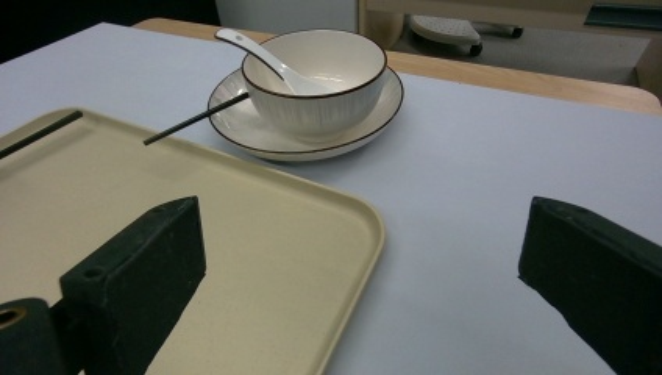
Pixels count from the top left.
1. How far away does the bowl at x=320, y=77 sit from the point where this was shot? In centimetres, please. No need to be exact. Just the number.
32
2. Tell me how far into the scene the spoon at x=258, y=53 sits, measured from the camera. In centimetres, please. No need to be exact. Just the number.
28
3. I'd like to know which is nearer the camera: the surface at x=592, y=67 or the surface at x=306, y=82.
surface at x=306, y=82
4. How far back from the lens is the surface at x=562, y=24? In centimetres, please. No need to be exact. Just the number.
113
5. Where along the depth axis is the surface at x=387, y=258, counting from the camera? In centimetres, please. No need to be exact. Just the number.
22
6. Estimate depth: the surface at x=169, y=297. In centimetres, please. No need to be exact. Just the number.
8
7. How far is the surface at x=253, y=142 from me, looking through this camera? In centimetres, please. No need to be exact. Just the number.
30
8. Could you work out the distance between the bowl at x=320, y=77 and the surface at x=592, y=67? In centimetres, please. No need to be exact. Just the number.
181
